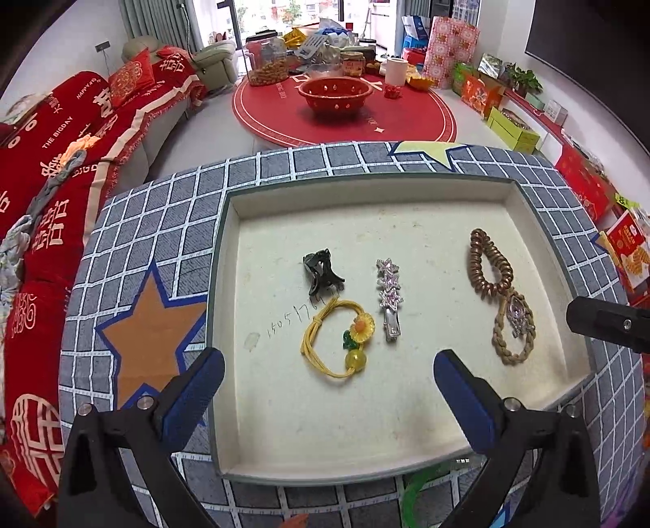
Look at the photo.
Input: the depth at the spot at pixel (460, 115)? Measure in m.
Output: approx. 1.382 m
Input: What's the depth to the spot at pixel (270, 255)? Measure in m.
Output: approx. 0.197 m
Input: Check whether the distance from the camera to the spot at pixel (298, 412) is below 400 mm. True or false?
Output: true
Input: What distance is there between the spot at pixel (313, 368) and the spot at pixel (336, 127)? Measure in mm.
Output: approx. 524 mm
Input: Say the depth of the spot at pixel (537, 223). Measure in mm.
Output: approx. 177 mm
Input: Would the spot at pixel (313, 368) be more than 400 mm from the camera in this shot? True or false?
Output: false
